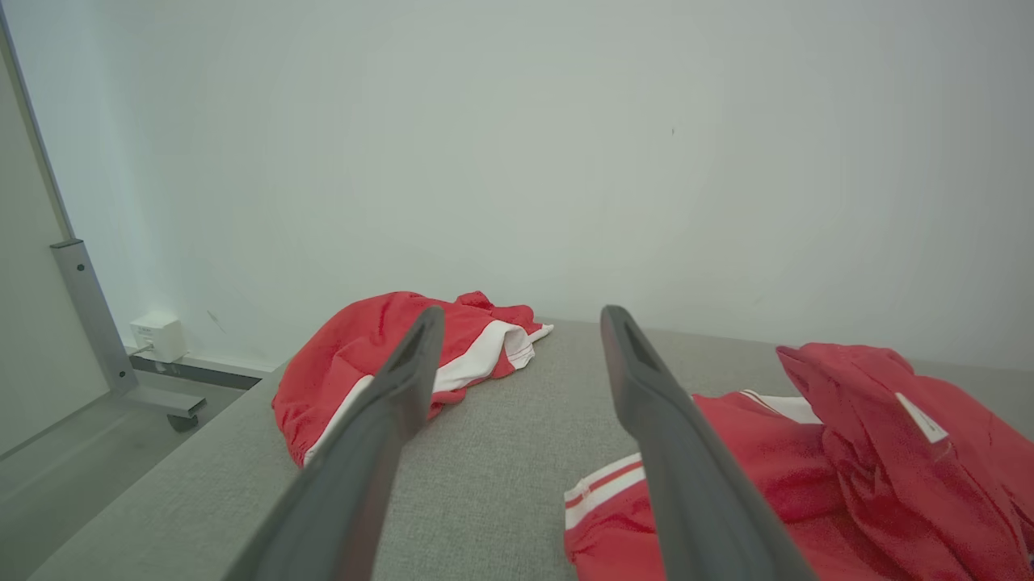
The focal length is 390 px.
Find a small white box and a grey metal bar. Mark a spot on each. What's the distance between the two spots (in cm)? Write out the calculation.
Small white box: at (156, 328), depth: about 79.0 cm
Grey metal bar: at (102, 325), depth: about 68.5 cm
Gap in the image plane: about 1.4 cm
Depth gap = 79.0 - 68.5 = 10.5 cm
Total distance = sqrt(gap in the image plane^2 + depth gap^2) = sqrt(1.4^2 + 10.5^2) = 10.6 cm
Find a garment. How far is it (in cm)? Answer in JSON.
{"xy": [493, 332], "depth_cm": 36.4}
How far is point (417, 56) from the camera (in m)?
0.583
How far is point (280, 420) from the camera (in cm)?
26.2
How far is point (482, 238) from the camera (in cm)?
66.2
